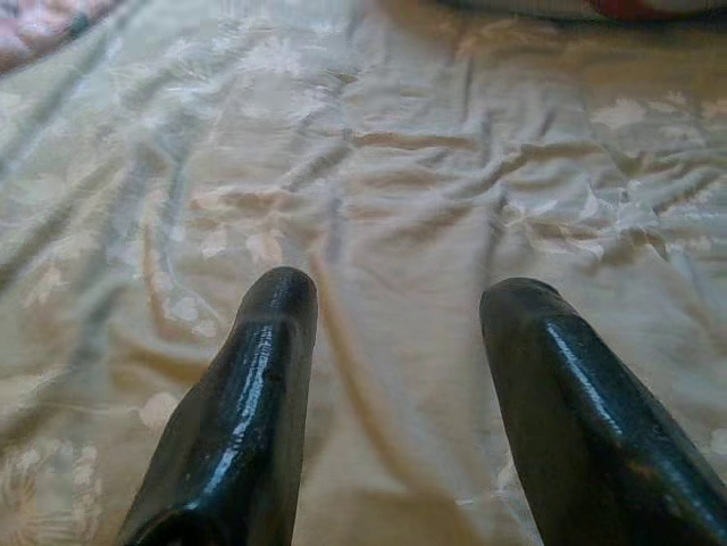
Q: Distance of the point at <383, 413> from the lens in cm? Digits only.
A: 27.4
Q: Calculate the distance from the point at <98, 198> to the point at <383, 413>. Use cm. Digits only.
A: 28.7
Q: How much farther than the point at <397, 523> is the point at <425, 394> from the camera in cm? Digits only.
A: 3.8
